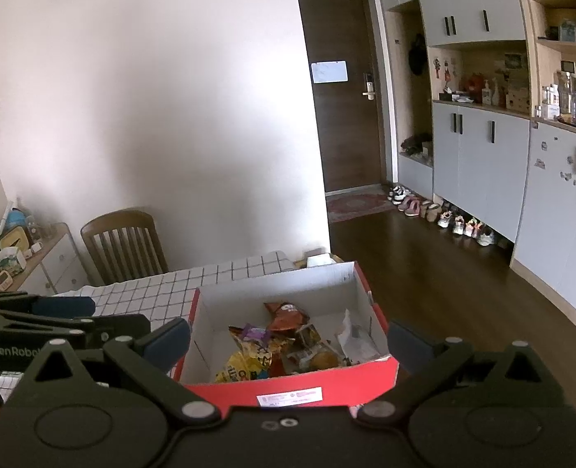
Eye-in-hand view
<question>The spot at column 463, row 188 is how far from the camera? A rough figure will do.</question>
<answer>It's 80 inches away.</answer>
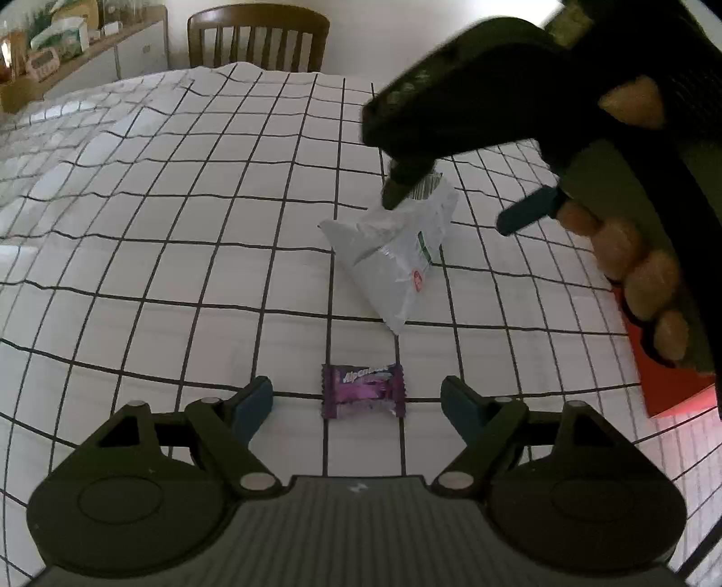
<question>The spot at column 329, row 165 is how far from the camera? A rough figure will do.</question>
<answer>It's 11 inches away.</answer>
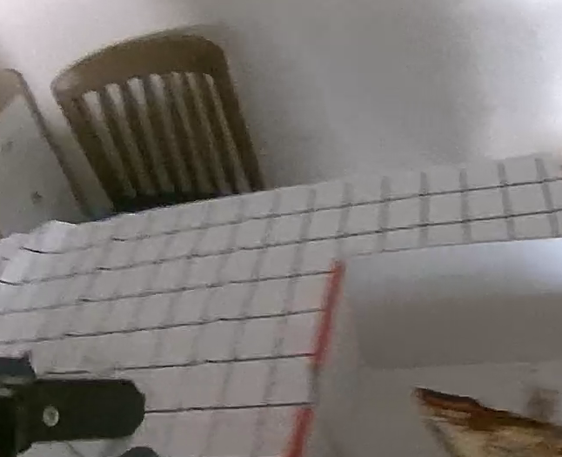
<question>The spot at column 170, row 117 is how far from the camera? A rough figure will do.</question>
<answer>It's 54 inches away.</answer>
